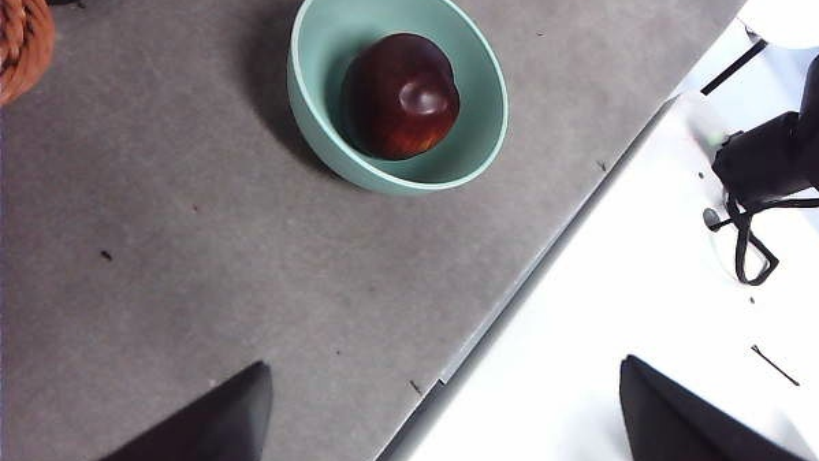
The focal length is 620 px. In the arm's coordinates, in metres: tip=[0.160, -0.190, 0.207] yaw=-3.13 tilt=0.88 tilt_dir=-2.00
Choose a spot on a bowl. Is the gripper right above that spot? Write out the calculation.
Bowl: pixel (357, 7)
Spot straight below the gripper: (257, 445)
Offset right in the picture ≈ 0.018 m
Offset up in the picture ≈ 0.220 m
Picture right, in the arm's axes = (cos(yaw), sin(yaw)) = (cos(-3.13), sin(-3.13)) = (-1.000, -0.012)
Picture up, in the arm's axes = (-sin(yaw), cos(yaw)) = (0.012, -1.000)
Move = offset right · picture right + offset up · picture up = 0.018 · (-1.000, -0.012) + 0.220 · (0.012, -1.000) = (-0.015, -0.220) m
Target = tip + move = (0.160, -0.190) + (-0.015, -0.220) = (0.145, -0.410) m
Distance to move = √((-0.015)² + (-0.220)²) = 0.221 m
Lined up (within 0.02 m)? 0.221 ≥ 0.02, so no
